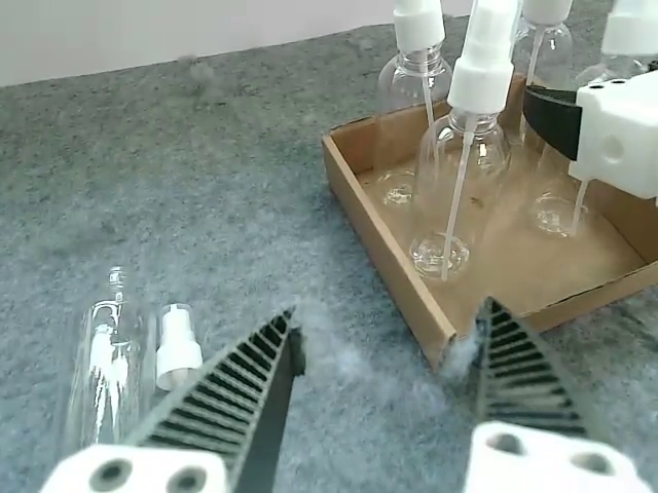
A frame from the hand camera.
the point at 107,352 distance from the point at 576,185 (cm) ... 30
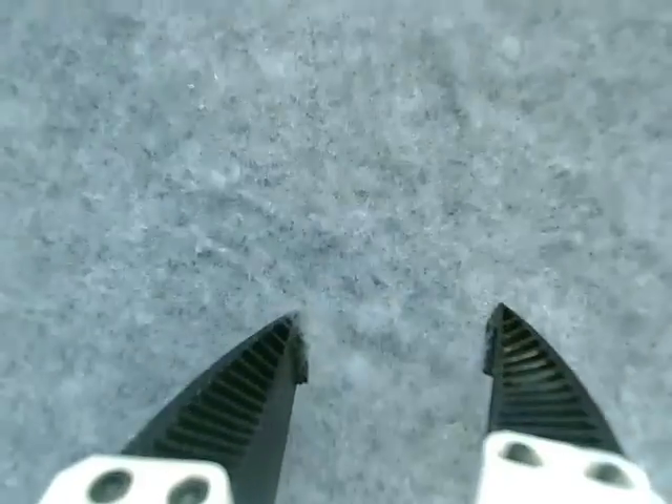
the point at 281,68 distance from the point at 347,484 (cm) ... 12
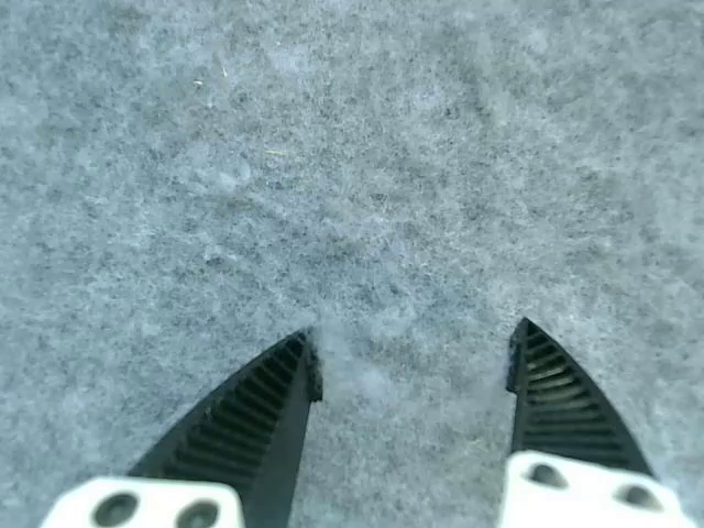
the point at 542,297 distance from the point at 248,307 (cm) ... 8
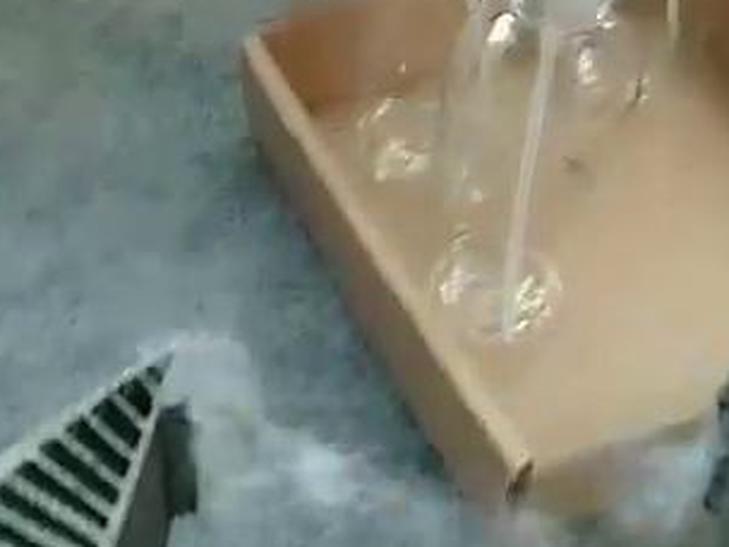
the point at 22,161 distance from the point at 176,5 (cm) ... 8
